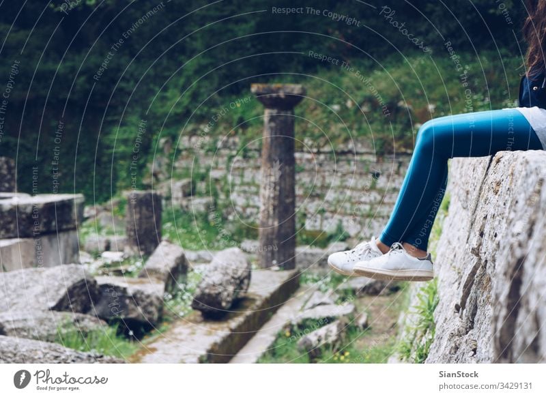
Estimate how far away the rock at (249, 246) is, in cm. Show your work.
Opposite edges: (239, 246), (258, 246)
True span ≈ 28.7 cm
Span in the image = 258 - 239 = 19 px
Focal length ≈ 610 px
Distance = focal length × true span / span in the image = 610 × 28.7 / 19 = 921.4 cm
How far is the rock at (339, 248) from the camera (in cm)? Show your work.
Opposite edges: (326, 250), (348, 244)
True span ≈ 34.3 cm
Span in the image = √((348 - 326)² + (250 - 244)²) = 23 px
Distance = focal length × true span / span in the image = 610 × 34.3 / 23 = 909.7 cm
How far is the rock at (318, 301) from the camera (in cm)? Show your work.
Opposite edges: (304, 304), (338, 297)
True span ≈ 37.9 cm
Span in the image = √((338 - 304)² + (304 - 297)²) = 35 px
Distance = focal length × true span / span in the image = 610 × 37.9 / 35 = 660.5 cm
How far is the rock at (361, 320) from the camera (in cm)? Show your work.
Opposite edges: (362, 311), (362, 330)
True span ≈ 17.1 cm
Span in the image = 330 - 311 = 19 px
Distance = focal length × true span / span in the image = 610 × 17.1 / 19 = 549.0 cm
